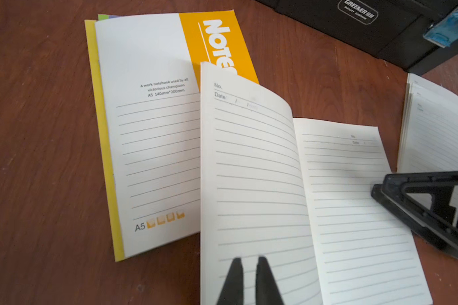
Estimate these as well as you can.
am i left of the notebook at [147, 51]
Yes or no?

no

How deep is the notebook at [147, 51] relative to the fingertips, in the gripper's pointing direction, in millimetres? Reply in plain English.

The remaining forward travel before the fingers are even with the notebook at [147, 51] is 189 millimetres.

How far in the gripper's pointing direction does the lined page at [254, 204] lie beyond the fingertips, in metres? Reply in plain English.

Measured along the approach axis, the fingertips are short of the lined page at [254, 204] by 0.067 metres.

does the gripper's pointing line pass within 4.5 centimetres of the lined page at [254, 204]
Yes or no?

yes

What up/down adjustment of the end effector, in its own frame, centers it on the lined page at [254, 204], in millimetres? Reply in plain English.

The up/down offset of the lined page at [254, 204] from the tool axis, in the gripper's own frame, is 30 millimetres down.

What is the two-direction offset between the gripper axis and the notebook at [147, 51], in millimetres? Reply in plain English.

In gripper coordinates, pointing the fingers straight at the notebook at [147, 51] calls for a shift of 109 millimetres left and 57 millimetres up.

